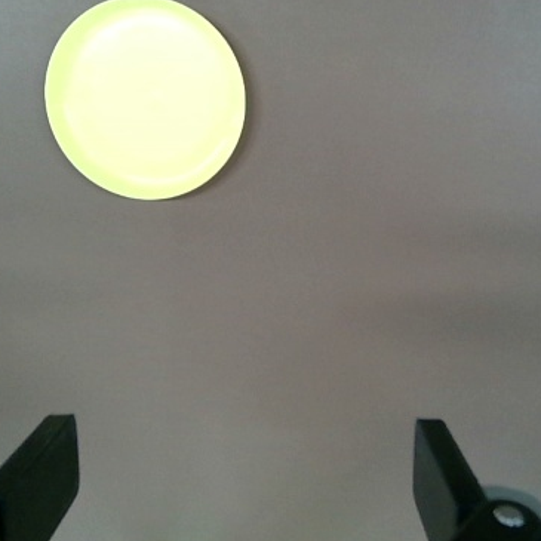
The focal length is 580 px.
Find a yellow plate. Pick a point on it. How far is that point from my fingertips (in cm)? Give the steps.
Where the fingertips would meet: pixel (252, 433), depth: about 16.4 cm
Yellow plate: pixel (145, 97), depth: about 54.0 cm
Ahead = object depth - fingertip depth = 54.0 - 16.4 = 37.6 cm
Right of the fingertips: about -12.5 cm
Down from the fingertips: about -18.0 cm
Straight-line distance = sqrt(ahead^2 + right^2 + down^2) = sqrt(37.6^2 + (-12.5)^2 + (-18.0)^2) = 43.5 cm
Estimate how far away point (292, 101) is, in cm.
54.4
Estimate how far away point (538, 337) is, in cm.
59.6
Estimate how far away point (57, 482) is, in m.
0.137
